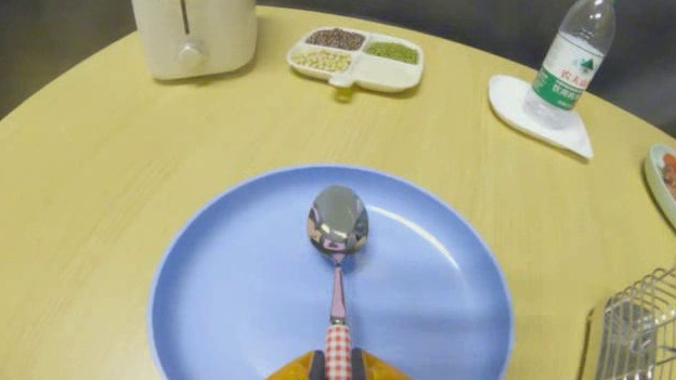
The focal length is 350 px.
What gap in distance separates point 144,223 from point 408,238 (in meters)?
0.199

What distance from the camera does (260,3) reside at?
2.039ft

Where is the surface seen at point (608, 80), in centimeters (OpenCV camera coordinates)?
(49.4, -24.6, 48.3)

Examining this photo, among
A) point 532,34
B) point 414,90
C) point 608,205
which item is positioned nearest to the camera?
point 608,205

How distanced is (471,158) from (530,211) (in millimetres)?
80

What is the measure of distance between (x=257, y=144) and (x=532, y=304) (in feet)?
0.895

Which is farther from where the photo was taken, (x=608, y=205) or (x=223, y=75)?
(x=223, y=75)

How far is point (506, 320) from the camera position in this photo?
6.90 inches

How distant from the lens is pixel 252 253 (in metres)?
0.221

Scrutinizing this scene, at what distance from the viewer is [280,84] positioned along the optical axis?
0.381 metres

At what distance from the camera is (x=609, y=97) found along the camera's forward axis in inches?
19.84

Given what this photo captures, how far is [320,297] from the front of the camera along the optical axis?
0.207 m

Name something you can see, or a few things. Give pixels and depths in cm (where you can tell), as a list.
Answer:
- spoon (337, 246): 20.9 cm
- water bottle (573, 56)
- cream toaster (192, 13): 30.4 cm
- white coaster (508, 103): 39.5 cm
- round wooden table (21, 246)
- wire cutlery holder (644, 343)

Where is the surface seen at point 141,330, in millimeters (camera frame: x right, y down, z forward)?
(-128, 102, 187)

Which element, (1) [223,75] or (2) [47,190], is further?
(1) [223,75]

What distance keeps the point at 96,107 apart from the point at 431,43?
0.485 meters

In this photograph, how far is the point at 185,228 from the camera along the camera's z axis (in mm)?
204

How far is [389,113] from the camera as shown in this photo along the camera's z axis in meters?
0.356
